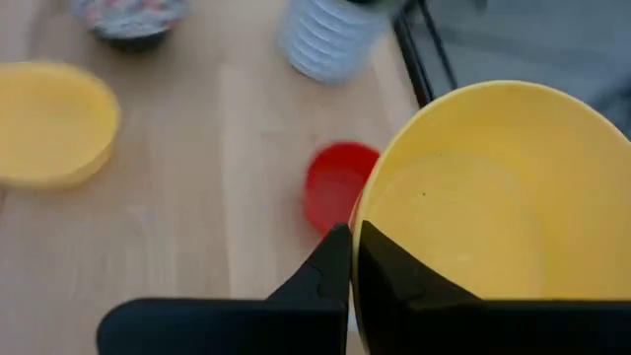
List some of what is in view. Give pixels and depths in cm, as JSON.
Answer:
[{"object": "yellow mini bowl", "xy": [473, 198], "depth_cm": 15.0}]

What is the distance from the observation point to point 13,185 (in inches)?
11.08

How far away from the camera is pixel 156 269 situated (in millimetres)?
291

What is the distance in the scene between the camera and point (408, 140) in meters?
0.125

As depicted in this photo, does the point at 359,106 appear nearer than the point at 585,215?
No

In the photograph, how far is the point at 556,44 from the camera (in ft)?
8.557

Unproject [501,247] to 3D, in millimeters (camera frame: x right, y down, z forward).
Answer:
(89, 33, 153)

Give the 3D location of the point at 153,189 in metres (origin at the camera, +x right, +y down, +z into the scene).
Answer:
(-0.165, 0.010, 0.319)

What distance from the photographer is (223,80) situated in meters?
0.401

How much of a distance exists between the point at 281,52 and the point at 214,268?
0.303m

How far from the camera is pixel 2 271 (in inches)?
10.08

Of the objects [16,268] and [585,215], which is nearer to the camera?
[585,215]

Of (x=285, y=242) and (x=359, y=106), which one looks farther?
(x=359, y=106)

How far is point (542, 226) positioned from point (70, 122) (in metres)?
0.396

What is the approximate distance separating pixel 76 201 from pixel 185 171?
100mm

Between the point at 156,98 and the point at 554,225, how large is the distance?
0.383 metres

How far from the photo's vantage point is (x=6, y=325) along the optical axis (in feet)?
0.799

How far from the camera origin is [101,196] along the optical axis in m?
0.301
